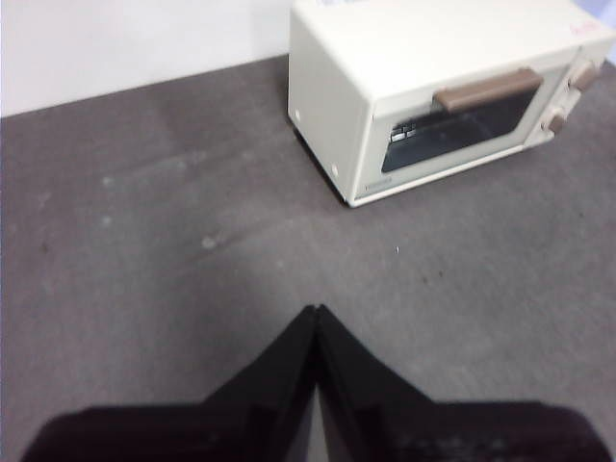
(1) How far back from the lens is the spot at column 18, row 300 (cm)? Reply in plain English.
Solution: The distance from the camera to the spot at column 18, row 300 is 50.5cm.
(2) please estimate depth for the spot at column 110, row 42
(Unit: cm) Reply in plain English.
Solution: The spot at column 110, row 42 is at a depth of 66.8cm.
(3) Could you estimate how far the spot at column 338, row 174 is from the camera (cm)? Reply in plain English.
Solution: The range from the camera to the spot at column 338, row 174 is 58.2cm.
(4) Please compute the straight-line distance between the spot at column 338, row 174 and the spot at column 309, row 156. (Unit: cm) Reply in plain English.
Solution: The distance separating the spot at column 338, row 174 and the spot at column 309, row 156 is roughly 10.7cm.
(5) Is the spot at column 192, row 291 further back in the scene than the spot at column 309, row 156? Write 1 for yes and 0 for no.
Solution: 0
